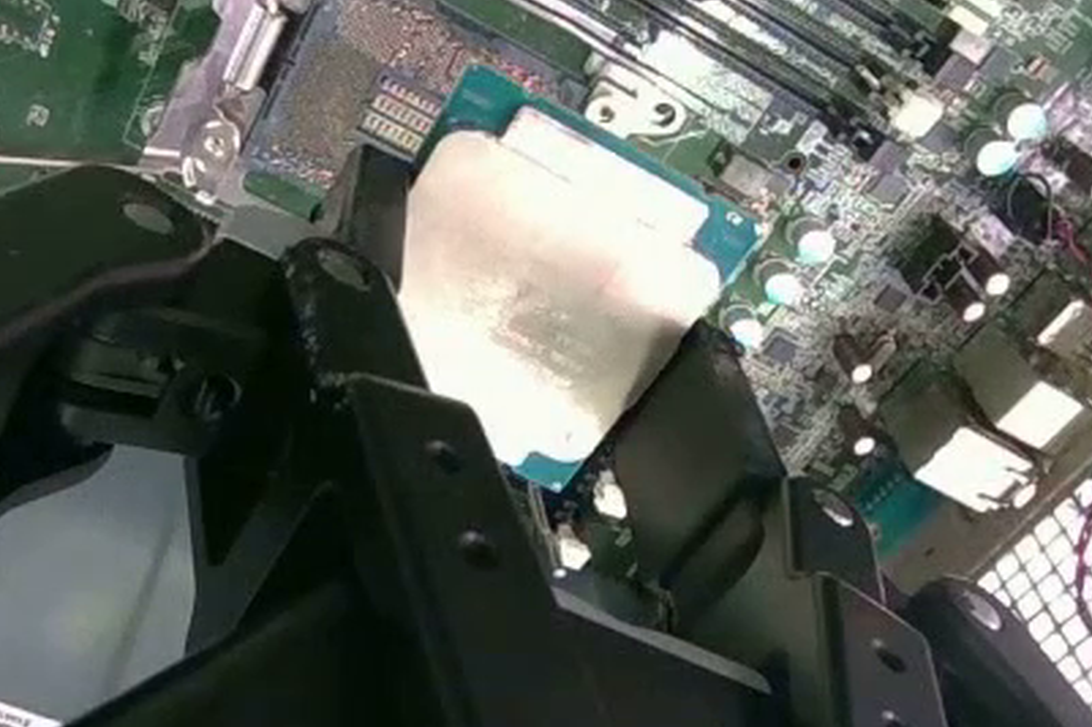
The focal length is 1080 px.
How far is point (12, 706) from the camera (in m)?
0.188
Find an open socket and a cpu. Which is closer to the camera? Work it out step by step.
Open socket: pixel (377, 85), depth ≈ 23.0 cm
Cpu: pixel (546, 279), depth ≈ 14.3 cm
Depths: 14.3 < 23.0
Answer: cpu
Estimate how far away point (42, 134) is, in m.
0.241
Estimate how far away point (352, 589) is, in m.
0.080
